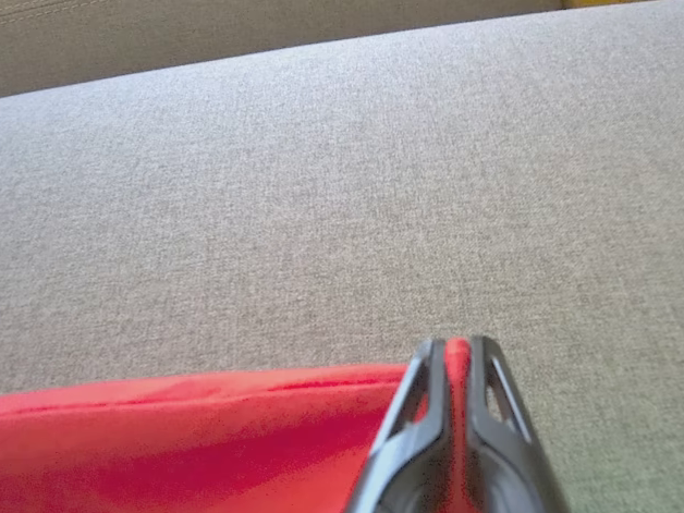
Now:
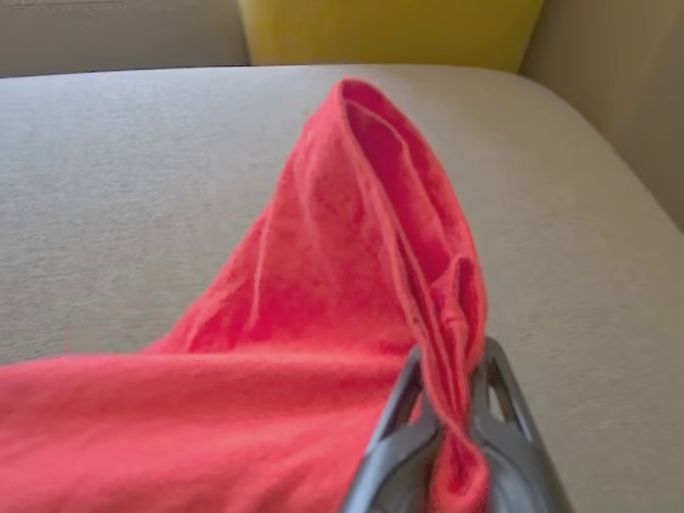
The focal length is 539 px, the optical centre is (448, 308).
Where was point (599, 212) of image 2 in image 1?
out of view
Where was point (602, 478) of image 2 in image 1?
out of view
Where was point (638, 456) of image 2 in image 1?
out of view
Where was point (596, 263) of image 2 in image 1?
out of view
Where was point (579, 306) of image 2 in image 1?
out of view
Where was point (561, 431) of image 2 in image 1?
out of view
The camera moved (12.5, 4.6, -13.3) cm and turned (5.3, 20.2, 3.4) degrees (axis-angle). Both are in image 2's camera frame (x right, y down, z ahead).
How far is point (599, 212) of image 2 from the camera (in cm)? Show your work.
Match in image 1: out of view, so can't triangulate
Depth ≈ 38.0 cm
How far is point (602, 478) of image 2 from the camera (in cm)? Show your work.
Match in image 1: out of view, so can't triangulate
Depth ≈ 26.5 cm
